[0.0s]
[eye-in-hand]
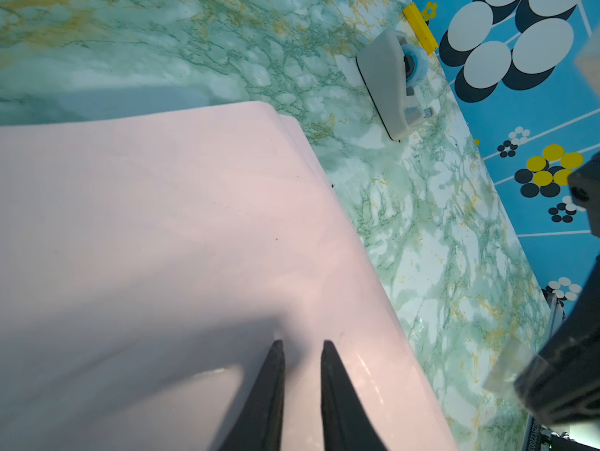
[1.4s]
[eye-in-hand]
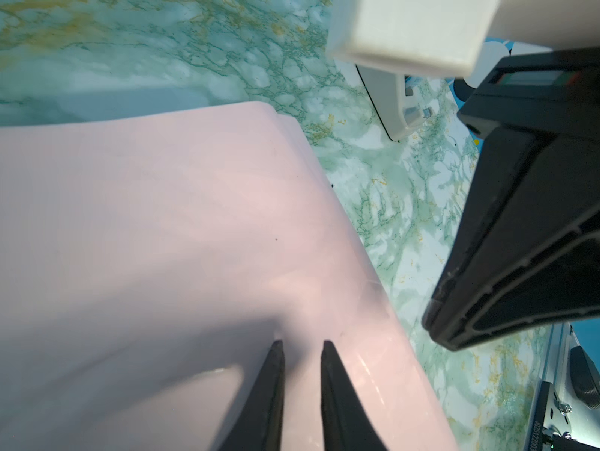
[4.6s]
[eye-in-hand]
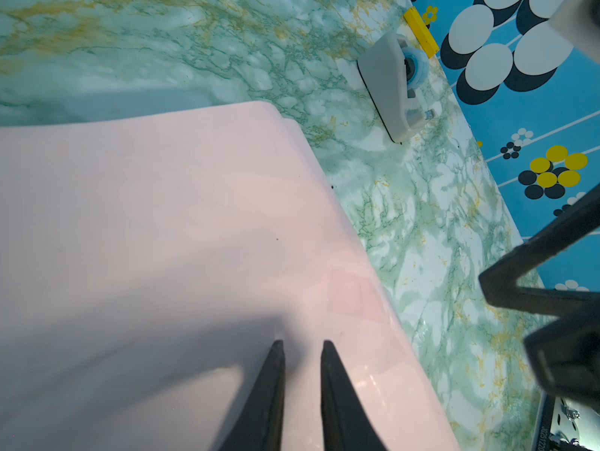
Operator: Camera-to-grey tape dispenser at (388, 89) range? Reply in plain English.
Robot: Estimated at 30.6 cm.
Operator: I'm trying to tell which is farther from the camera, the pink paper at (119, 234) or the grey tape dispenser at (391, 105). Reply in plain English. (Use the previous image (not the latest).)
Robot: The grey tape dispenser, it's more distant.
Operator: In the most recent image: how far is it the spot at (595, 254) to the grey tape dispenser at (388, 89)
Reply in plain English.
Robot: Straight line: 51.8 cm.
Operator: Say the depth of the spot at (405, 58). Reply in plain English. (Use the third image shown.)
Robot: About 29.6 cm from the camera.
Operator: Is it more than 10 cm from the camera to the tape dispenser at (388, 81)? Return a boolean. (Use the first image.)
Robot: True
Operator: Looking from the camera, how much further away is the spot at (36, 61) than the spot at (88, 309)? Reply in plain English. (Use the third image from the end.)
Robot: The gap is 5.4 cm.
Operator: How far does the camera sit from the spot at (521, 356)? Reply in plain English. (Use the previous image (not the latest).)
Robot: 38.5 cm, roughly.
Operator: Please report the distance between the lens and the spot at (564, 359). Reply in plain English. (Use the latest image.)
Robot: That's 8.1 cm.
